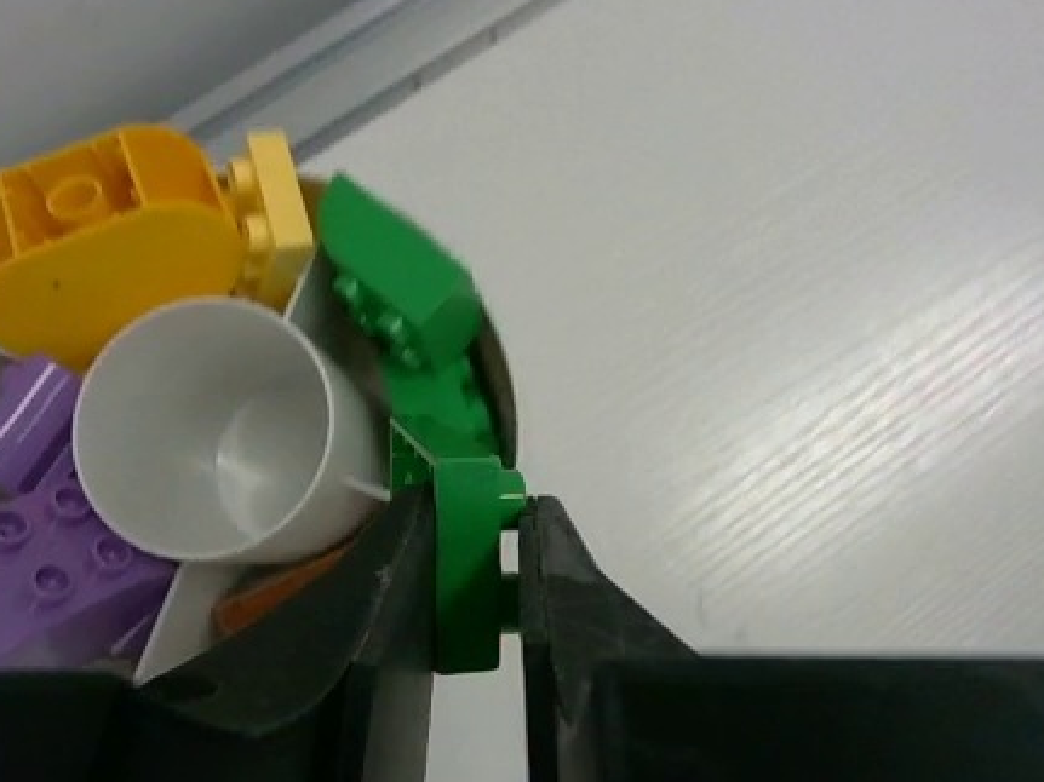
Would a person carrying the yellow lego @ (102, 231) over to the green lego @ (408, 296) have to move it toward the right or the left side of the photo? right
In terms of width, is the green lego @ (408, 296) smaller than 1 centimeter? (yes/no) No
